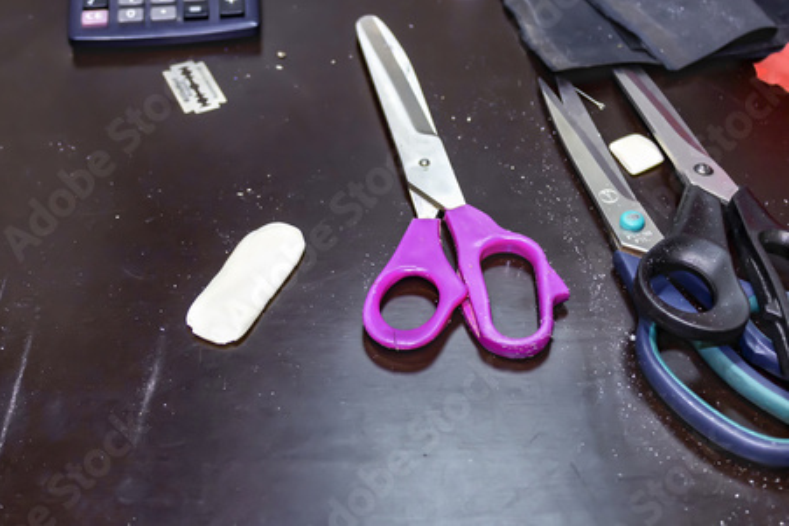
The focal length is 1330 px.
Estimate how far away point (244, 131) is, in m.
0.686
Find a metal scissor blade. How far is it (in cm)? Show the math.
Location: (408, 119)
Edge pixels: (368, 16), (443, 207)
Span in the image = √((443 − 368)² + (207 − 16)²) = 205 px
Actual span ≈ 10.3 cm
Depth = focal length × actual span / span in the image = 1330 × 10.3 / 205 = 66.8 cm
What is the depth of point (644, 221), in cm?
62.6
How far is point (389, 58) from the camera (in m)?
0.702
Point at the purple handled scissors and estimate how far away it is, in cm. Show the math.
Location: (427, 222)
Edge pixels: (364, 16), (501, 355)
Span in the image = √((501 − 364)² + (355 − 16)²) = 366 px
Actual span ≈ 17.1 cm
Depth = focal length × actual span / span in the image = 1330 × 17.1 / 366 = 62.1 cm
